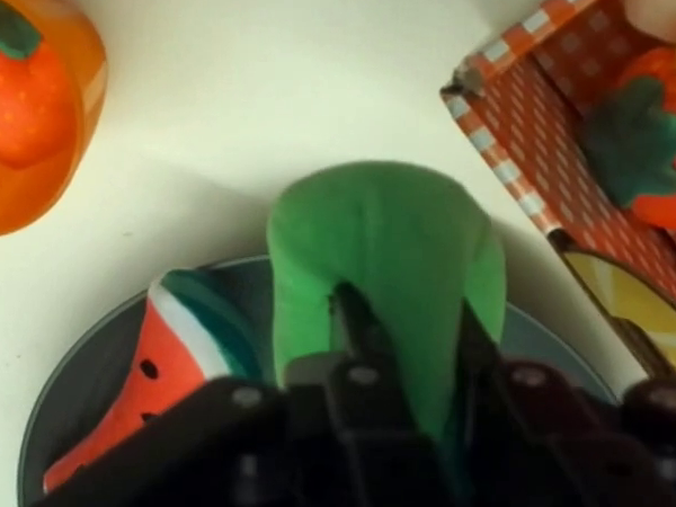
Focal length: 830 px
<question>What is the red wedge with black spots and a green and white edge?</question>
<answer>It is a toy slice of watermelon.</answer>
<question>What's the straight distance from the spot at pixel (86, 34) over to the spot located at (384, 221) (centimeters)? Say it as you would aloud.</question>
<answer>sixteen centimetres</answer>
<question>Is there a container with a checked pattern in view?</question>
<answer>Yes, there is.</answer>
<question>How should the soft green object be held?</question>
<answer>Gently but securely, without over-squeezing.</answer>
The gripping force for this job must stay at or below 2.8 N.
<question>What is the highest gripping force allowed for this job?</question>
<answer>The highest gripping force allowed is 2.8 N.</answer>
